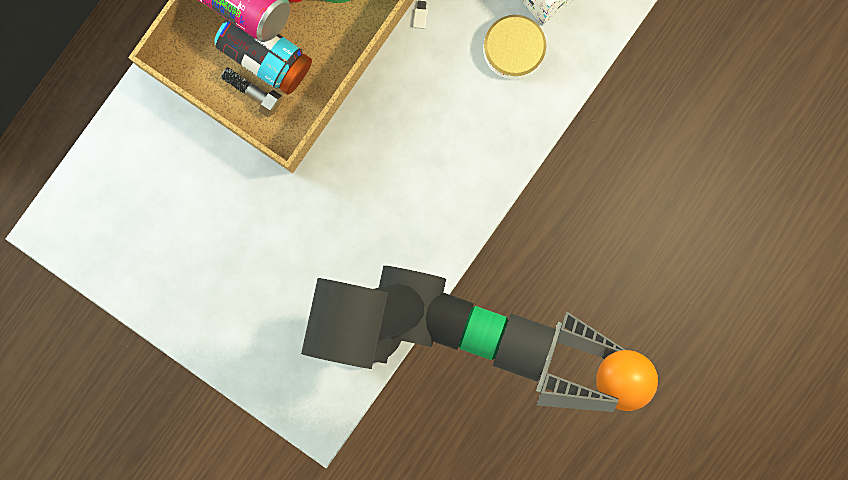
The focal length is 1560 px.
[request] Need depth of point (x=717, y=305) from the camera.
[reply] around 9.7 ft
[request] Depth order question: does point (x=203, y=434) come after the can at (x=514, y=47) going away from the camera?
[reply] yes
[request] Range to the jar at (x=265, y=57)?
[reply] around 6.8 ft
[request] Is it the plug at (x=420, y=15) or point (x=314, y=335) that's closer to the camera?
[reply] point (x=314, y=335)
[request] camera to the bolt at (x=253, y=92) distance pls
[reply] around 7.0 ft
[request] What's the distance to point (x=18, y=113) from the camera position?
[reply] around 9.7 ft
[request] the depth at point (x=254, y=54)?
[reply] around 6.9 ft
